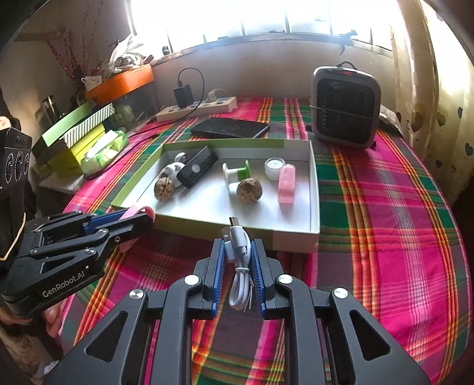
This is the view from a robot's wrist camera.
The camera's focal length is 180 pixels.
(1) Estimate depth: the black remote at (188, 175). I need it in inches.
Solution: 9.2in.
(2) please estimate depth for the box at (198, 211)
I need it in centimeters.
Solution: 21.4cm.
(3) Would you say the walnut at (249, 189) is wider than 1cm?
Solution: Yes.
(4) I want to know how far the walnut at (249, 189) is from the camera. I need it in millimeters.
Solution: 189mm.
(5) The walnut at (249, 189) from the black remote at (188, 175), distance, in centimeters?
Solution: 9.1cm.
